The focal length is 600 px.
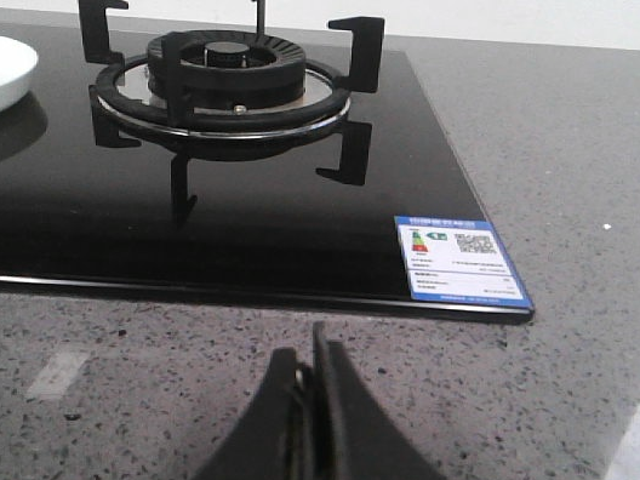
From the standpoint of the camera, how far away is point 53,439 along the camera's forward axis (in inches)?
6.70

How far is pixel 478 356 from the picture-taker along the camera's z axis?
21.7cm

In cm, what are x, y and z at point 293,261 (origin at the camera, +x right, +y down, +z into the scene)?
(-1.1, 0.9, 24.9)

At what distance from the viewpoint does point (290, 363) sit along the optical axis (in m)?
0.10

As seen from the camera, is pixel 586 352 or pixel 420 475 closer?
pixel 420 475

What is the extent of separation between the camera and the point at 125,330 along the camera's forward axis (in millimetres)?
212

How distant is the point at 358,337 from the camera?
0.721 feet

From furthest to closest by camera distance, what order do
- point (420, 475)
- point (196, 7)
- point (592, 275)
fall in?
point (196, 7), point (592, 275), point (420, 475)

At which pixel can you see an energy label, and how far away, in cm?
(460,264), 25.5 cm

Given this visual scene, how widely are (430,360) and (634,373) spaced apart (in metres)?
0.07

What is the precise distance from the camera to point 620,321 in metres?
0.24

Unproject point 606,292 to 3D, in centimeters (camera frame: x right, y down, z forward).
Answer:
(12.1, 2.2, 26.0)

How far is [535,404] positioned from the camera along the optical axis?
0.20m

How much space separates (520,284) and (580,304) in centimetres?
2.7

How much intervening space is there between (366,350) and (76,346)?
100 mm

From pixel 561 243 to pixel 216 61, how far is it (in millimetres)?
250

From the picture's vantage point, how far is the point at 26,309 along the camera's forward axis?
0.22 meters

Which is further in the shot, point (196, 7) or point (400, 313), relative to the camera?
point (196, 7)
